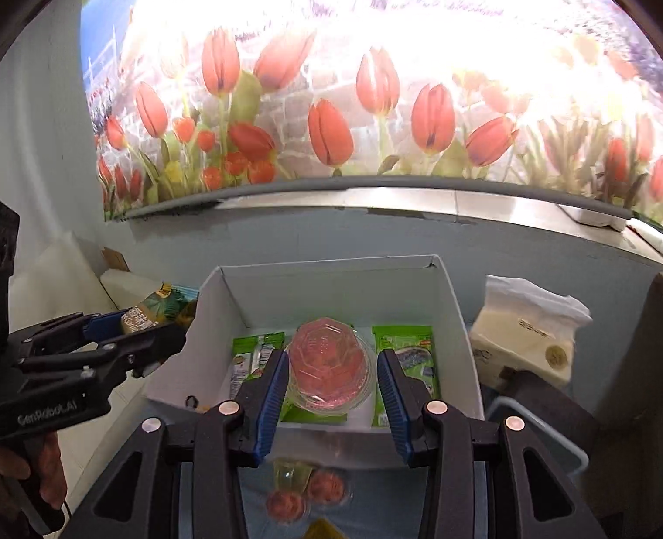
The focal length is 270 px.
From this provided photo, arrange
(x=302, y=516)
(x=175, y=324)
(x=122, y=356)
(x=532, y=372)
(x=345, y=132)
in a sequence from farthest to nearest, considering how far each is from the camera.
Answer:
(x=345, y=132) > (x=532, y=372) > (x=302, y=516) > (x=175, y=324) > (x=122, y=356)

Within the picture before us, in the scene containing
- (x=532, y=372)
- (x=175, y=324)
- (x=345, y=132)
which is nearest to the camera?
(x=175, y=324)

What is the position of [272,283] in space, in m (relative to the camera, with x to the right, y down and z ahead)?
(-0.077, 0.017, 0.344)

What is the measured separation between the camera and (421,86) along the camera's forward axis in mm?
269

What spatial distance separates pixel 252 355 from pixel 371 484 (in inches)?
8.68

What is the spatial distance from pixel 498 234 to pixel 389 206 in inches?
6.94

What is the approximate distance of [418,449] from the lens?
2.41 inches

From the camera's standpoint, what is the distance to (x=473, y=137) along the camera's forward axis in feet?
0.945

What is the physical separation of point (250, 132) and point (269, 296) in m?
0.256

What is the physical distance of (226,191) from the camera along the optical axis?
435 millimetres

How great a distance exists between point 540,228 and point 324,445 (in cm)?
40.4

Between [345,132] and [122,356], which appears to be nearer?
[122,356]

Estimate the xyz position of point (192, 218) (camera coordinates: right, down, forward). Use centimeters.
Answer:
(-33.2, -12.5, 57.3)

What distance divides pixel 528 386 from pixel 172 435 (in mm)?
280

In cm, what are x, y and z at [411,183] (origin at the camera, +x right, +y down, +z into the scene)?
(11.1, -12.0, 35.0)

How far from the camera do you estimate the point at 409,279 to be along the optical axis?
12.43 inches

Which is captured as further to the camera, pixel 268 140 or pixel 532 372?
pixel 268 140

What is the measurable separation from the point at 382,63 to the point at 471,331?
339 millimetres

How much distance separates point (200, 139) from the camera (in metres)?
0.395

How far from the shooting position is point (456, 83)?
9.87 inches

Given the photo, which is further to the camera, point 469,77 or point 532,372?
point 469,77

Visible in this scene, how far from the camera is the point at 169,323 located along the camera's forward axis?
127 millimetres

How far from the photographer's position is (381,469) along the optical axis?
8.33 inches
